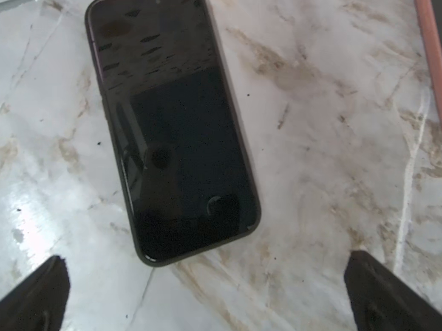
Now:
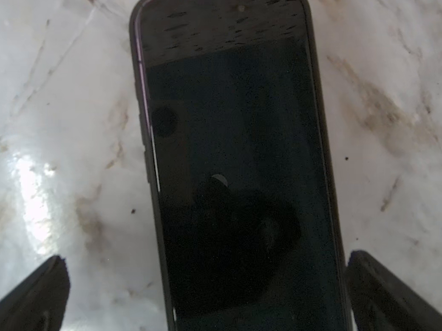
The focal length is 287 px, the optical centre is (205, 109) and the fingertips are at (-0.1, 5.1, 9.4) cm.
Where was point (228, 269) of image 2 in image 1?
[167, 176]
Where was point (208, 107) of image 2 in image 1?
[142, 67]
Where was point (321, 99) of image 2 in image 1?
[221, 54]
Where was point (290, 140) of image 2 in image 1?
[202, 84]
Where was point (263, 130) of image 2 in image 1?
[182, 80]
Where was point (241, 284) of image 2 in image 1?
[178, 186]
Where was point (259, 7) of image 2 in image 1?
[169, 0]
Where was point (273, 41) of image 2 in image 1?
[183, 21]
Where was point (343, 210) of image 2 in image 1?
[249, 130]
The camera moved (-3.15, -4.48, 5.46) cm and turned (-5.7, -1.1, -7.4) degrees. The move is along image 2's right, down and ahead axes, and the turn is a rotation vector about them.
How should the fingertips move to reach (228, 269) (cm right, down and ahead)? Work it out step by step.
In image 1: (167, 176)
Lens distortion: small
Without the rotation = (167, 176) rotated by (5.7, 1.1, 7.4) degrees = (167, 141)
Disparity in y = 141 - 269 = -128 px
Pixels from centre = 141 - 109 = 32 px
Depth = (focal length * move down - pixels from centre * move ahead) / disparity = (287 * (-4.48) - 32 * 5.46) / (-128) = (-1285.76 - 174.72) / (-128) = -1460.48 / (-128) = 11.4 cm
Right of the camera ~ 0.9 cm
Down from the camera ~ 5.9 cm
Offset = (right, down, depth) - fingertips = (0.9, 5.9, 11.4) - (-0.1, 5.1, 9.4) = (1.0, 0.8, 2.0) cm
Between the fingers? maybe
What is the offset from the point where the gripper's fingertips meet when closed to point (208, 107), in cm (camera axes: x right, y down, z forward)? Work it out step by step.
In image 1: (142, 67)
Lens distortion: small
Without the rotation = (142, 67) rotated by (5.7, 1.1, 7.4) degrees = (154, 30)
Disparity in y = 30 - 107 = -77 px
Pixels from centre = 30 - 109 = -79 px
Depth = (focal length * move down - pixels from centre * move ahead) / disparity = (287 * (-4.48) - (-79) * 5.46) / (-77) = (-1285.76 - (-431.34)) / (-77) = -854.42 / (-77) = 11.1 cm
Right of the camera = (x - centre x) * depth / focal length = (208 - 205) * 11.1 / 287 = 0.1 cm
Down from the camera = (y - centre y) * depth / focal length = (107 - 109) * 11.1 / 287 = -0.1 cm
Offset = (right, down, depth) - fingertips = (0.1, -0.1, 11.1) - (-0.1, 5.1, 9.4) = (0.2, -5.2, 1.7) cm
Between the fingers? no
